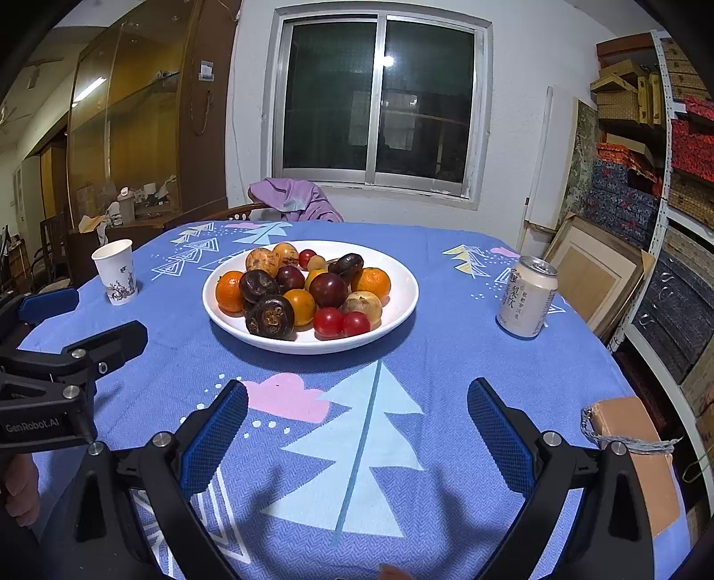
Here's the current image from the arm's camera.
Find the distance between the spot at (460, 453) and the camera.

Approximately 174 millimeters

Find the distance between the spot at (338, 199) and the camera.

Approximately 1371 millimeters

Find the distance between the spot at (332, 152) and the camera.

Approximately 1365 millimeters

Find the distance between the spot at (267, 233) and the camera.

Approximately 548 millimeters

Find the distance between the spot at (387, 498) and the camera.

Approximately 146 millimeters

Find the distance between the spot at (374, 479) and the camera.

Approximately 158 millimeters

